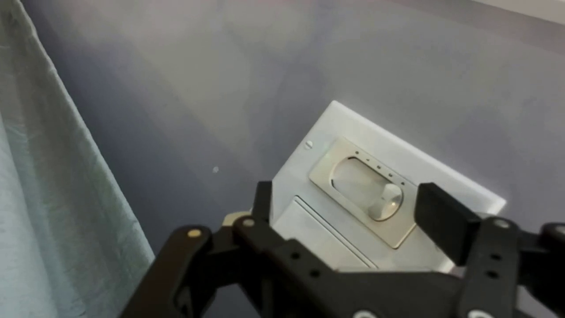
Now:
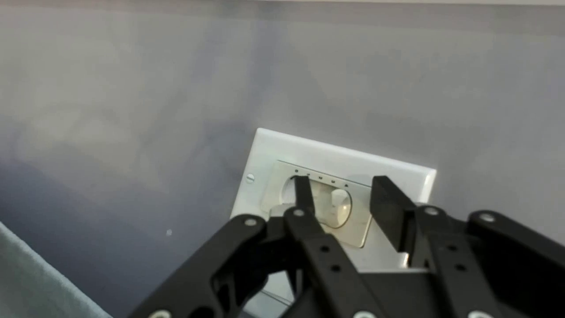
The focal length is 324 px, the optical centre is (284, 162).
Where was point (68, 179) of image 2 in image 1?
[145, 94]
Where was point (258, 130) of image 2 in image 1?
[333, 102]
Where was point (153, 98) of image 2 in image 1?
[243, 43]
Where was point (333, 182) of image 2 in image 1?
[390, 175]
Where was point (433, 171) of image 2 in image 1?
[503, 201]
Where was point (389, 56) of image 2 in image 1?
[499, 68]
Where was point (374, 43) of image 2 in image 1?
[486, 50]
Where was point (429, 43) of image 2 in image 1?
[550, 66]
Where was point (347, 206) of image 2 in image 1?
[396, 202]
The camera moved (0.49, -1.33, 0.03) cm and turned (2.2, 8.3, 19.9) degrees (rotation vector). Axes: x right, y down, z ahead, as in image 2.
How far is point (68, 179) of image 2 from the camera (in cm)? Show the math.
Same point in image 1: (145, 94)
Lens distortion: small
Corrected for the turn = (145, 94) rotated by (-2.2, -8.3, -19.9) degrees = (73, 165)
Disparity in y = 165 - 179 = -14 px
Pixels from centre = 165 - 162 = 3 px
Depth = (focal length × move down - pixels from centre × move ahead) / disparity = (324 × (-1.33) - 3 × 0.03) / (-14) = (-430.92 - 0.09) / (-14) = -431.01 / (-14) = 30.8 cm
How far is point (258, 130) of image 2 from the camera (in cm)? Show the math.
Same point in image 1: (333, 102)
Lens distortion: small
Corrected for the turn = (333, 102) rotated by (-2.2, -8.3, -19.9) degrees = (266, 110)
Disparity in y = 110 - 130 = -20 px
Pixels from centre = 110 - 162 = -52 px
Depth = (focal length × move down - pixels from centre × move ahead) / disparity = (324 × (-1.33) - (-52) × 0.03) / (-20) = (-430.92 - (-1.56)) / (-20) = -429.36 / (-20) = 21.5 cm
